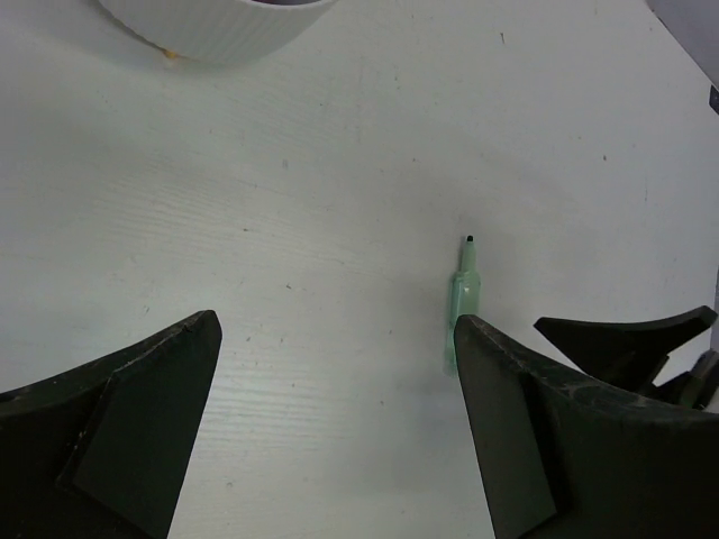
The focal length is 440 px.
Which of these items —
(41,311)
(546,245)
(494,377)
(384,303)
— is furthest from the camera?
(546,245)

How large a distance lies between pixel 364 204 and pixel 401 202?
0.115ft

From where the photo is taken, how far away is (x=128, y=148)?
24.1 cm

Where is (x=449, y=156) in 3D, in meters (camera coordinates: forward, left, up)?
(0.373, -0.084, 0.099)

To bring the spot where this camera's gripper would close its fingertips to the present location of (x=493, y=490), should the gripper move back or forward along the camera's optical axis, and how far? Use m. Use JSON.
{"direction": "back", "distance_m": 0.041}

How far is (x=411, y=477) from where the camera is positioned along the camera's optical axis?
364 mm

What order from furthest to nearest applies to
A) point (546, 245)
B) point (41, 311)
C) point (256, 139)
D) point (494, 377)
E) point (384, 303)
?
point (546, 245)
point (384, 303)
point (256, 139)
point (41, 311)
point (494, 377)

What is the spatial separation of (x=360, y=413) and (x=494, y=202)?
0.739 feet

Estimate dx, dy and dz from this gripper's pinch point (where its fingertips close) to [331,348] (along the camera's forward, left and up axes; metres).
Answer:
(0.168, 0.008, -0.037)

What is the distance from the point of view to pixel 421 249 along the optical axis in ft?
1.18

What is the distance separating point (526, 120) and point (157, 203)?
1.147 ft

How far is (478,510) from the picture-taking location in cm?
41.1

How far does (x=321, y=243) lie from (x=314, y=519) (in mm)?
198

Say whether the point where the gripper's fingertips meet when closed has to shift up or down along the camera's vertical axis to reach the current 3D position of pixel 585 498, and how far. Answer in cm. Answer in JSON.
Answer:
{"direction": "down", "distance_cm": 1.8}

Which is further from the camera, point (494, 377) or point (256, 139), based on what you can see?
point (256, 139)

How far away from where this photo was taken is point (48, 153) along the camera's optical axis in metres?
0.22

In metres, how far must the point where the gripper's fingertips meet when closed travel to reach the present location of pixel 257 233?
0.15

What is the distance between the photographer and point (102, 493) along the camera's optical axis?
0.08 metres

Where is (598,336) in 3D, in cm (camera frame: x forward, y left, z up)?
(34.3, -19.4, -4.9)

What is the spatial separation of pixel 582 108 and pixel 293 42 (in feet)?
1.14

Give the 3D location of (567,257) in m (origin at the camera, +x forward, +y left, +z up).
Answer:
(0.476, -0.235, 0.017)

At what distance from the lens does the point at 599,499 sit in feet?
0.21

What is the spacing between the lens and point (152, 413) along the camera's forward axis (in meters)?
0.10

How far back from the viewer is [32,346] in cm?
22.1

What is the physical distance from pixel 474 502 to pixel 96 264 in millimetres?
376

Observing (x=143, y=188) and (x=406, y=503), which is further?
(x=406, y=503)

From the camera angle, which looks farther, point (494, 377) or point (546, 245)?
point (546, 245)
